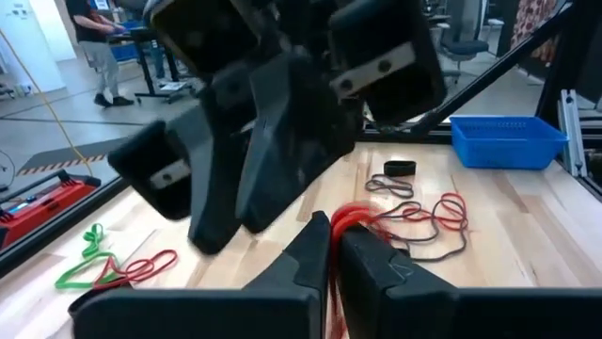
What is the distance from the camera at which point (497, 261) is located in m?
0.330

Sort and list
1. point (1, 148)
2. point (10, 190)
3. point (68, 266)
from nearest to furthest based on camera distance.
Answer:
point (68, 266) → point (10, 190) → point (1, 148)

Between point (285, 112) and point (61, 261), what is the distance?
1.327 ft

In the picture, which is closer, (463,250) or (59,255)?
(463,250)

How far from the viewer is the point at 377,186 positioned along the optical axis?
481 mm

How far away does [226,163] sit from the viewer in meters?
0.143

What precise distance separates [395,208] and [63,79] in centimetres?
588.9

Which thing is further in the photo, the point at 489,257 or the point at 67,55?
the point at 67,55

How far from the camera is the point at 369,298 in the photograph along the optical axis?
65 mm

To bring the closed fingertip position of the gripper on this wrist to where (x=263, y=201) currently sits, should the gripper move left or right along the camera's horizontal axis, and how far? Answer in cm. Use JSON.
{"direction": "left", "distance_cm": 2.4}

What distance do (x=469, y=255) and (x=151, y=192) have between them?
0.331m

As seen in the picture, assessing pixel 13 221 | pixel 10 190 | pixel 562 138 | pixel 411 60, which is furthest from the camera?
pixel 10 190

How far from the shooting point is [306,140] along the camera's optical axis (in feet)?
0.467

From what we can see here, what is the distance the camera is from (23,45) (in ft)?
13.433

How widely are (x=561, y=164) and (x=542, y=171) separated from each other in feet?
0.153

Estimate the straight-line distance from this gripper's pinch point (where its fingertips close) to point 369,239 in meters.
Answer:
0.028

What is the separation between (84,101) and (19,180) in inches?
101.72

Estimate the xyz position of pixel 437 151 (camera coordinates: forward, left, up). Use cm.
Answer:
(57.6, -25.4, 4.0)

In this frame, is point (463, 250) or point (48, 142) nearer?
point (463, 250)

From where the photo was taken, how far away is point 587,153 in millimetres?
489

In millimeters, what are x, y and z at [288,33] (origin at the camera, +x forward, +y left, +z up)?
(156, 8, 71)

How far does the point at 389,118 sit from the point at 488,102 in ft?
11.488

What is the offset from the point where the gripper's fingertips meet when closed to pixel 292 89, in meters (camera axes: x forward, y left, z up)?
(0.024, 0.015, 0.055)

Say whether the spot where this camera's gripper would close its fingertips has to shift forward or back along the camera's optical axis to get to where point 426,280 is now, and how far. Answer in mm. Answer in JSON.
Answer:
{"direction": "back", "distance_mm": 49}

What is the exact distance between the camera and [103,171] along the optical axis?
244.8 centimetres

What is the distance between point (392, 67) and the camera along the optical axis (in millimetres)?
142

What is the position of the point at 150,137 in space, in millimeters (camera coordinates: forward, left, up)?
(169, 86, 19)
